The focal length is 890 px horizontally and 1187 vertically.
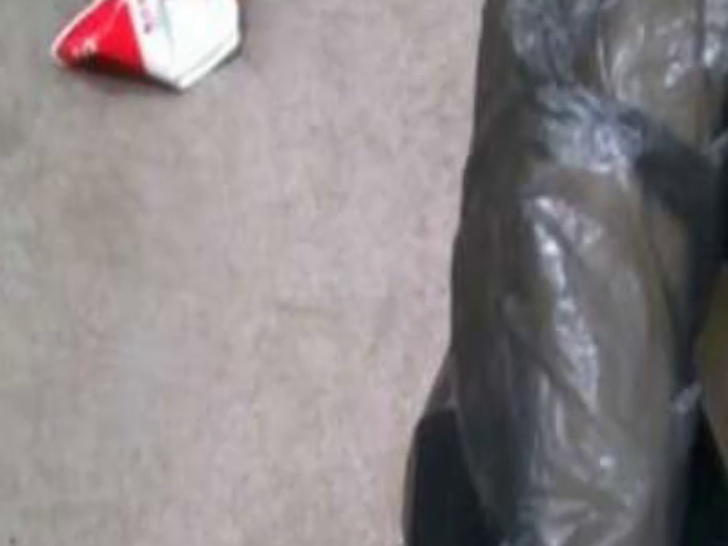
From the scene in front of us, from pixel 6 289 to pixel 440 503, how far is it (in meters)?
0.522

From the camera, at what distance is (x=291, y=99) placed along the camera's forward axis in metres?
0.714

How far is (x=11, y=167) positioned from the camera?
2.138ft

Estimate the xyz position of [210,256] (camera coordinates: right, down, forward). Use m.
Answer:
(-0.101, -0.007, 0.618)

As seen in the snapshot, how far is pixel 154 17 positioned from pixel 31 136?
10.8cm

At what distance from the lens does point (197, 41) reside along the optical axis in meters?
0.711

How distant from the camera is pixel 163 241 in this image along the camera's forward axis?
2.042 ft

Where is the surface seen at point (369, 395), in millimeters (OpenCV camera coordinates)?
(5, 58, 561)

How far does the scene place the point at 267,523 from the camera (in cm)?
51.1

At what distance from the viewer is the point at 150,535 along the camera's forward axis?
0.503 metres

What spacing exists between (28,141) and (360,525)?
13.07 inches

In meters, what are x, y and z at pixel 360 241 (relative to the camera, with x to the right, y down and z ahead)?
(-0.001, -0.016, 0.633)

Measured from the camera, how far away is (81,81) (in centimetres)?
70.7

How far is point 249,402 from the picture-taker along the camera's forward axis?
0.555m

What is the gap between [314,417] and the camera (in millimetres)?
551

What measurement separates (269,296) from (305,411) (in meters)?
0.076
